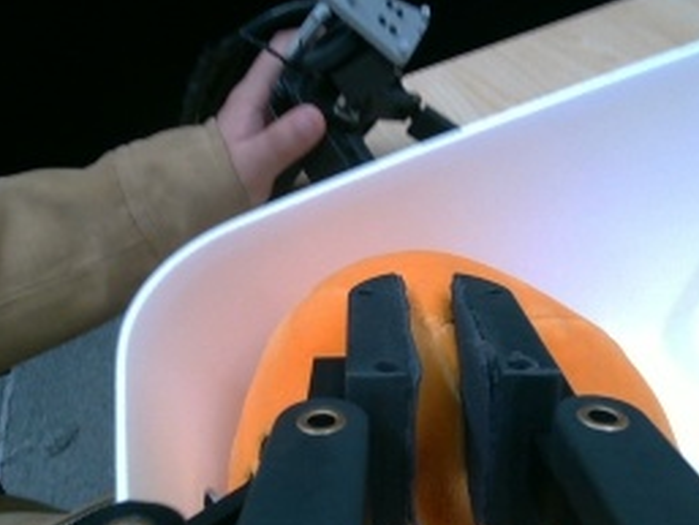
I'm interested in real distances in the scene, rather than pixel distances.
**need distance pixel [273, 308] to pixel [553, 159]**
It comes to 3.9 in.

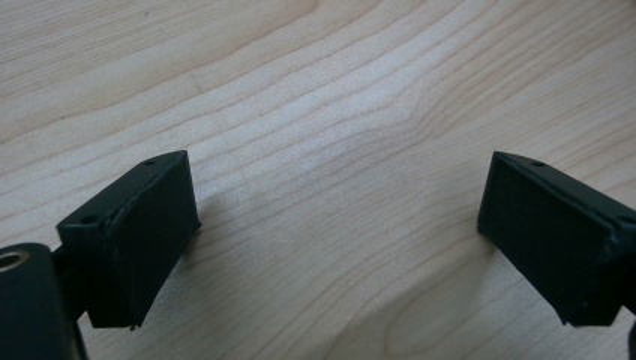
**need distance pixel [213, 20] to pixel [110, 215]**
It comes to 4.0 in.

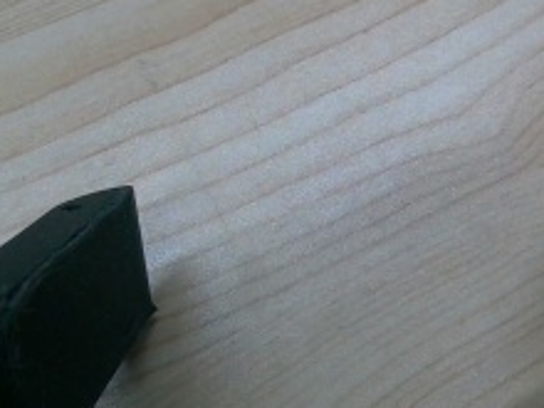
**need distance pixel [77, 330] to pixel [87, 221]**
It comes to 0.6 in.

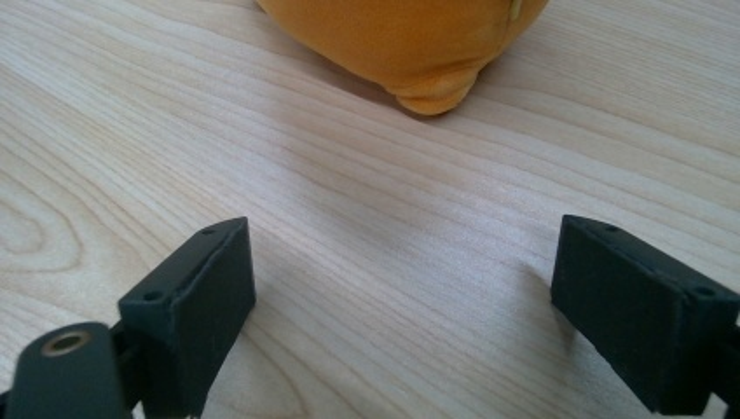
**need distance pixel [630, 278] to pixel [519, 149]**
It comes to 2.7 in.

